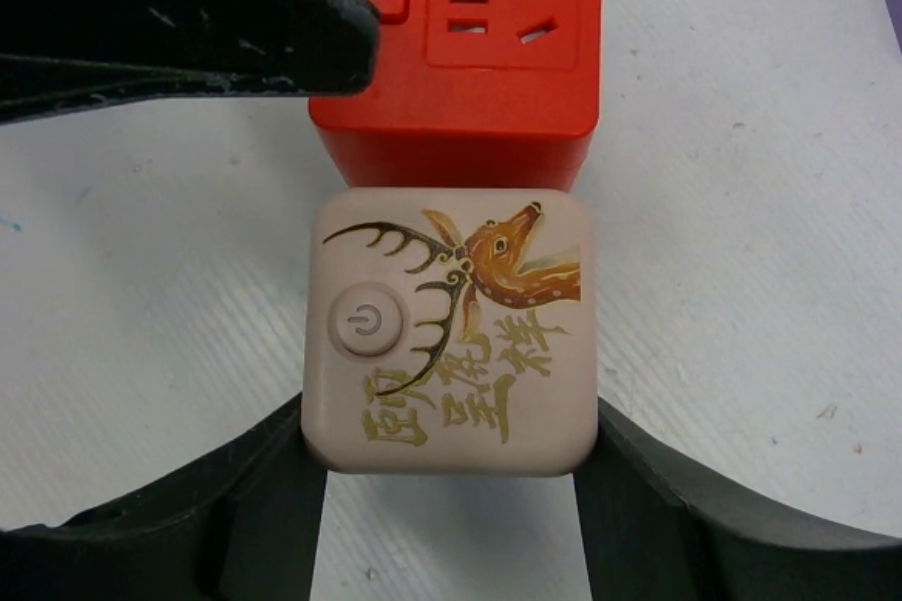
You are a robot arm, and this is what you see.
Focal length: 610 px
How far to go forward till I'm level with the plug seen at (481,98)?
For the fingertips to be even with the plug seen at (481,98), the arm must advance 3.2 centimeters.
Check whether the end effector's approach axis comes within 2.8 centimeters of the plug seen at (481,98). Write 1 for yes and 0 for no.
0
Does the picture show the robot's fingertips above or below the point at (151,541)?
The robot's fingertips appear above the point at (151,541) in the picture.
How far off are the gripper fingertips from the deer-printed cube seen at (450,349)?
The straight-line distance between the gripper tips and the deer-printed cube seen at (450,349) is 3.9 centimeters.
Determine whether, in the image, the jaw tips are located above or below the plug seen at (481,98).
The jaw tips appear below the plug seen at (481,98) in the image.
